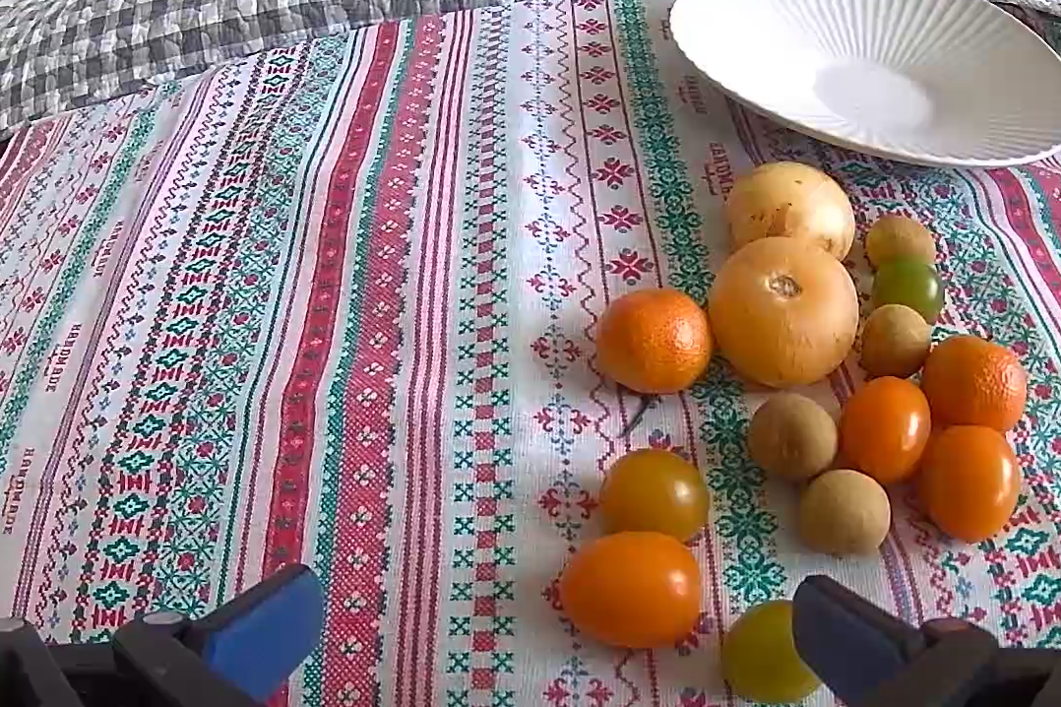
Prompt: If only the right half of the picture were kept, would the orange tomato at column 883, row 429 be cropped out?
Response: No

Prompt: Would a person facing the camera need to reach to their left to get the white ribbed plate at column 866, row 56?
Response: Yes

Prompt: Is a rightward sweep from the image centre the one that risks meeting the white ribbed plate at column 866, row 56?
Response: Yes

